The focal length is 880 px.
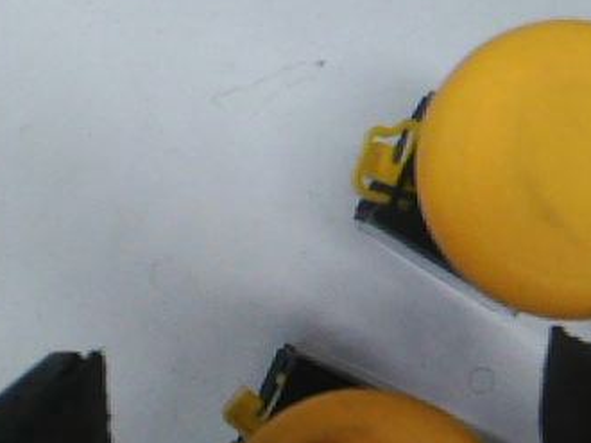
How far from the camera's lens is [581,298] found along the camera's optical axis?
10.8 cm

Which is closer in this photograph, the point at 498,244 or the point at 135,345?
the point at 498,244

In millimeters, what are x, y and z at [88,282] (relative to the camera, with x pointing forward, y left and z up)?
(181, 42, -12)

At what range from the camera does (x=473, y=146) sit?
0.108 meters

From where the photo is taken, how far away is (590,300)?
10.8 cm

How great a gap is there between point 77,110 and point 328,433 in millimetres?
104

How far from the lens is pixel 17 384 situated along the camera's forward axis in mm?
106

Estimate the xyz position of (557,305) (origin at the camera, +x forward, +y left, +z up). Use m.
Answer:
(0.109, -0.033, -0.010)

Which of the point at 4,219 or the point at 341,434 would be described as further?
the point at 4,219

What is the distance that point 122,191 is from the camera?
0.598ft

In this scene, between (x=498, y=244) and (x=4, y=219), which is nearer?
(x=498, y=244)

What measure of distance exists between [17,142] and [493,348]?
10.7cm

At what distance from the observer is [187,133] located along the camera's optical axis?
0.183m

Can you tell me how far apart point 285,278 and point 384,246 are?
21 millimetres

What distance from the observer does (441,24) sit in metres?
0.186

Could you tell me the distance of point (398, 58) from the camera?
0.185 meters

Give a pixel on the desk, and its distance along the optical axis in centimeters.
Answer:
[106,79], 18.4 centimeters

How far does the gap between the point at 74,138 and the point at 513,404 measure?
0.346 ft
